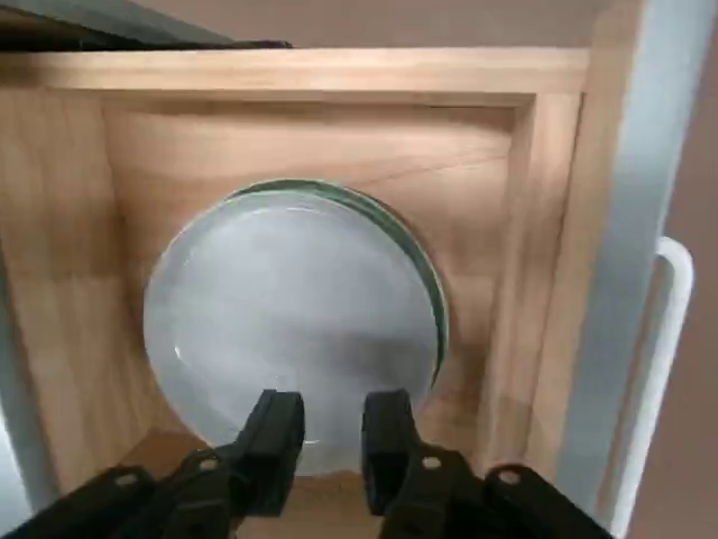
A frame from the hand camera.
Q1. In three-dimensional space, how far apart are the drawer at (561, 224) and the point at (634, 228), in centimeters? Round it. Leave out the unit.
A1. 5

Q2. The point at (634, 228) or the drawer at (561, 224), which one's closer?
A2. point at (634, 228)

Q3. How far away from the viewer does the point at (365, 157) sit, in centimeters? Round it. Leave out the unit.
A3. 26

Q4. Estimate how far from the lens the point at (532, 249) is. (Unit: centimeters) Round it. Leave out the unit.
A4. 17

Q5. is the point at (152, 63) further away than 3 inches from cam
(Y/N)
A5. Y

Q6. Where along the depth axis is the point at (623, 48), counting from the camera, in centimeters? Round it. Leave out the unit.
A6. 12

